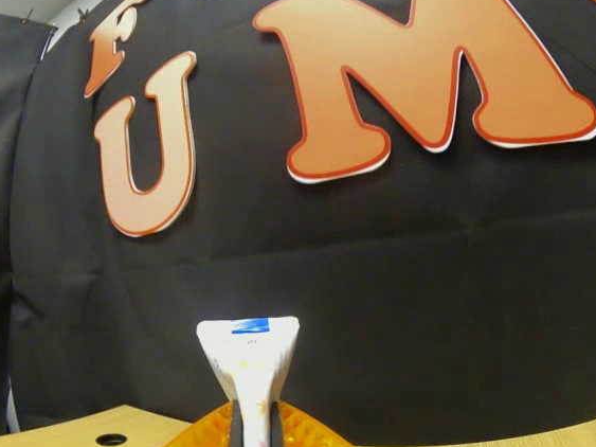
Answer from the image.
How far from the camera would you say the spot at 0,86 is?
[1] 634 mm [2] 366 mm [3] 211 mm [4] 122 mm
[1] 634 mm
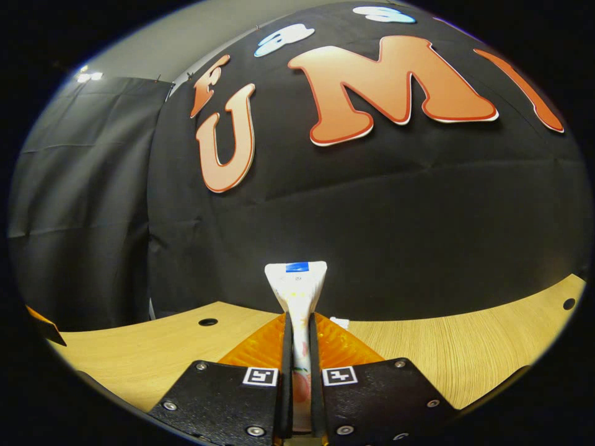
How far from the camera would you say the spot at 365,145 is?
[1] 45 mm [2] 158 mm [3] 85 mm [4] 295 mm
[4] 295 mm
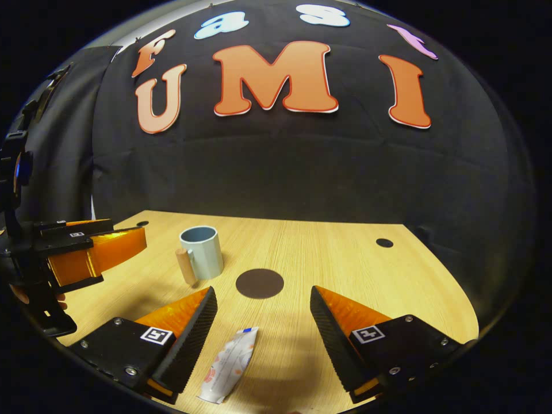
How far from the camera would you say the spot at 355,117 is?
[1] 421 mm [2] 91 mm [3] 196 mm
[1] 421 mm
